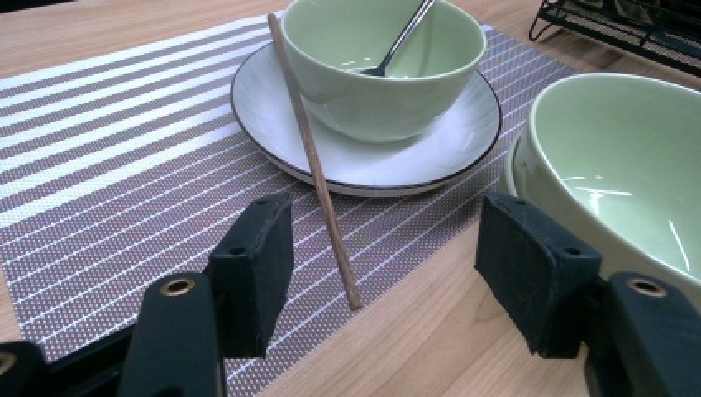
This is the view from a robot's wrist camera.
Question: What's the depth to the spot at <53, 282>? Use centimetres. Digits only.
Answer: 17.2

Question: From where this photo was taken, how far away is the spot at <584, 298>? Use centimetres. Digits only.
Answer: 7.0

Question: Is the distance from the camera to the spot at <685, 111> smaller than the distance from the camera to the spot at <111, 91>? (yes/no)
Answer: Yes.

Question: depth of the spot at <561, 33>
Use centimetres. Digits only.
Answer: 39.6

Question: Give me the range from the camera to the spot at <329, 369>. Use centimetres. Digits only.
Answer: 15.8

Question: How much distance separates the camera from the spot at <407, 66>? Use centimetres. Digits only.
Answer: 26.8

